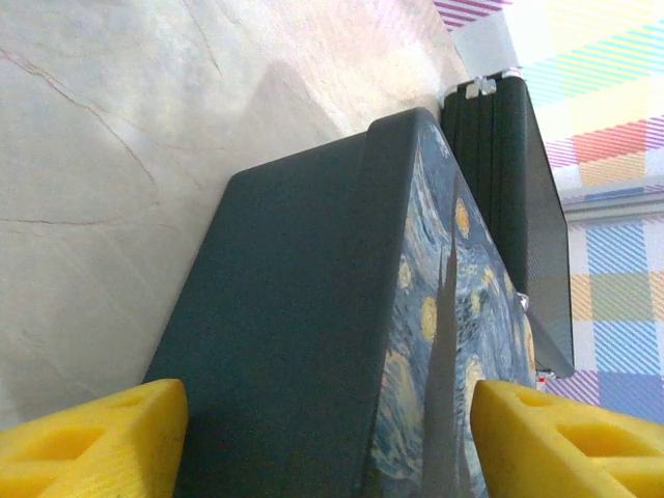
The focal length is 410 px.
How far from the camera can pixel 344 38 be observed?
23.2 cm

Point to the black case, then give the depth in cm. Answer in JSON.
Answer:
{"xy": [519, 208], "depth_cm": 28.1}

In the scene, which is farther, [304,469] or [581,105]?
[581,105]

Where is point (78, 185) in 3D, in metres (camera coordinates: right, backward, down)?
(-0.066, -0.108, -0.017)

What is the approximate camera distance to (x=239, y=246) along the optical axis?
4.95 inches

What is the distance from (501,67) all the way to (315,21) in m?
0.35

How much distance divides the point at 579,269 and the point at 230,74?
81.3cm

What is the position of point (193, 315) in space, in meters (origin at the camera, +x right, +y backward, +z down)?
(-0.039, -0.119, 0.019)

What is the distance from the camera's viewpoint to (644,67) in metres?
0.46

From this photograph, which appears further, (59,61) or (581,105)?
(581,105)

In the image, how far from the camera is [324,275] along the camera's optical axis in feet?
0.33

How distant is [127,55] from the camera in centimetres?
12.3

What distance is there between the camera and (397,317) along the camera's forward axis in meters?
0.09

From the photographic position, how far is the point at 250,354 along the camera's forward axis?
0.10 m

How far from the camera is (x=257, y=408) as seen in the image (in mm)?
89

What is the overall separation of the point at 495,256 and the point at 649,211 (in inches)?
29.63

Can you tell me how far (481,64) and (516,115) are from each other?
0.21m

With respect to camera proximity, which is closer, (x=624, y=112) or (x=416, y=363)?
(x=416, y=363)
